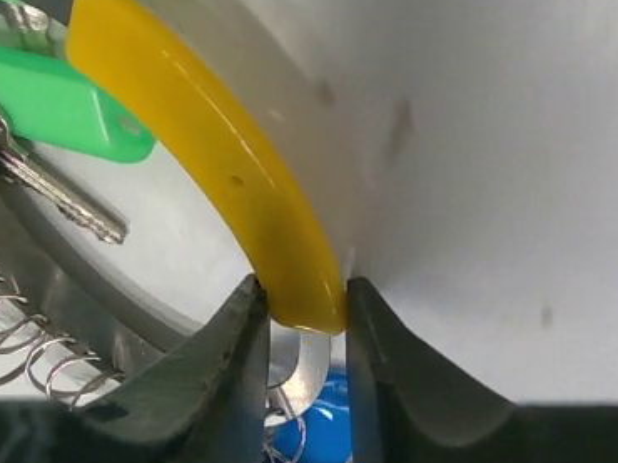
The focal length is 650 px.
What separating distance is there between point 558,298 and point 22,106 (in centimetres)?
12.2

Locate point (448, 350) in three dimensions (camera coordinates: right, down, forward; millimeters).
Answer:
(34, 29, 160)

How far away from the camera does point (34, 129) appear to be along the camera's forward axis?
13.6cm

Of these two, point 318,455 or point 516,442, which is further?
point 318,455

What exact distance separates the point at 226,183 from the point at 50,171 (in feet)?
0.17

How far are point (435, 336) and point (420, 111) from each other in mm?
59

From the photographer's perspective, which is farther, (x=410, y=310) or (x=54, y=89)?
(x=410, y=310)

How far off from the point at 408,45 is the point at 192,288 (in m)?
0.08

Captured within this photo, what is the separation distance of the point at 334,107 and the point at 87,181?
61 mm

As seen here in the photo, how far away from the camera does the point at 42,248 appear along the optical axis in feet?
0.52

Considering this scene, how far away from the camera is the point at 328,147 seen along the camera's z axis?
5.24 inches

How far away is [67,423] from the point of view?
3.4 cm

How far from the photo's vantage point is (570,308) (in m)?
0.15

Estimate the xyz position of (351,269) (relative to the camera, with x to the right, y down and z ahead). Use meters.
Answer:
(0.010, 0.009, 0.150)

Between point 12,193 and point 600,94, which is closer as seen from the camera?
point 600,94

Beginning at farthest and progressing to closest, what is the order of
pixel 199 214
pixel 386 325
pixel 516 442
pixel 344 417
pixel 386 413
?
pixel 344 417
pixel 199 214
pixel 386 325
pixel 386 413
pixel 516 442

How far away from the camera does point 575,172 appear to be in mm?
127

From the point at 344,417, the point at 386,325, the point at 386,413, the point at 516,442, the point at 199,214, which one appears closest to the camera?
the point at 516,442

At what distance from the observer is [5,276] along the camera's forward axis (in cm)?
16.3

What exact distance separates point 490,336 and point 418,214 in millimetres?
38

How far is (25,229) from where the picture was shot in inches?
6.14

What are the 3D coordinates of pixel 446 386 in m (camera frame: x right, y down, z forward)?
(0.018, 0.020, 0.085)

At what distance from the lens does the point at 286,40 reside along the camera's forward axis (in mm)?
121
